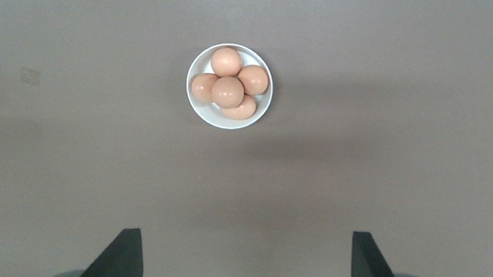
Depth estimate for the brown egg at pixel (254,79), please. In centimeters, please.
about 48.1 centimetres

What gripper opening do I need for the brown egg at pixel (254,79)? In centimeters, please.
about 3.8 centimetres

How far does the bowl lie from the point of view of this shot? In centimeters, please.
about 51.2 centimetres

The bowl at pixel (209,112) to the brown egg at pixel (254,79), how far? In centimeters, please.
about 8.5 centimetres

